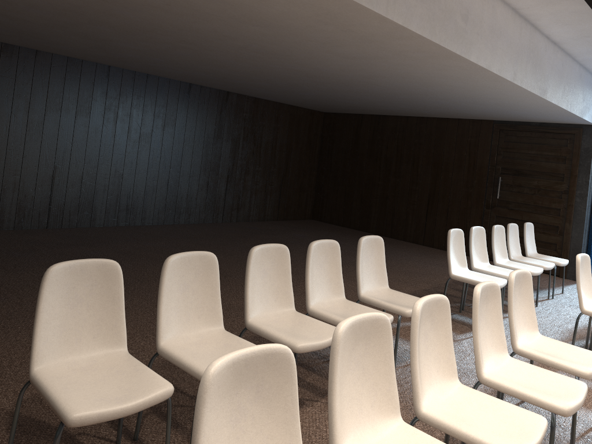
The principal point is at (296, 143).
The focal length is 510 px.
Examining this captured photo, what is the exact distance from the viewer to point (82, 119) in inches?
293

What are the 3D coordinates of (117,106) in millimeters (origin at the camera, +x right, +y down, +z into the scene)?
(-2761, -572, 7819)

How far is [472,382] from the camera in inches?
144

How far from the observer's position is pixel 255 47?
4.93 metres

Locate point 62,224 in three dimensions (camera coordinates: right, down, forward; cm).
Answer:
(-339, 117, 734)

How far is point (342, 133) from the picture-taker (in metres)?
11.2

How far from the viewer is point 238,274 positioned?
5911 millimetres

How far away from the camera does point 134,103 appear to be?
8040mm

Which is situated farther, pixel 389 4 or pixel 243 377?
pixel 389 4

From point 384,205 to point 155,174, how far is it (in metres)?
4.59

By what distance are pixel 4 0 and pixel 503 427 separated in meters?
4.54

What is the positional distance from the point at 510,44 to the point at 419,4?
185cm

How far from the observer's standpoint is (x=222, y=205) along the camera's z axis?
9525mm

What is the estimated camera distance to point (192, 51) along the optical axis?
18.2 ft

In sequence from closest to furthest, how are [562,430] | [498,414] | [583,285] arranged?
[498,414] → [562,430] → [583,285]

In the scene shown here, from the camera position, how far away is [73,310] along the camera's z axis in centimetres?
229

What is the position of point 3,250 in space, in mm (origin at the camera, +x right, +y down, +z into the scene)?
(-3320, 1208, 5756)

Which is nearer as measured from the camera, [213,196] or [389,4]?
[389,4]

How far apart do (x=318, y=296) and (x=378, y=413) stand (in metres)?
1.54

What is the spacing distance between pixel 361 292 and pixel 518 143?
19.6 feet

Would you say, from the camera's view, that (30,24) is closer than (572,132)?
Yes

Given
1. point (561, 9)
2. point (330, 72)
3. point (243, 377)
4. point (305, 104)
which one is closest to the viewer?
point (243, 377)

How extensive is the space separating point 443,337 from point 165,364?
1889 millimetres
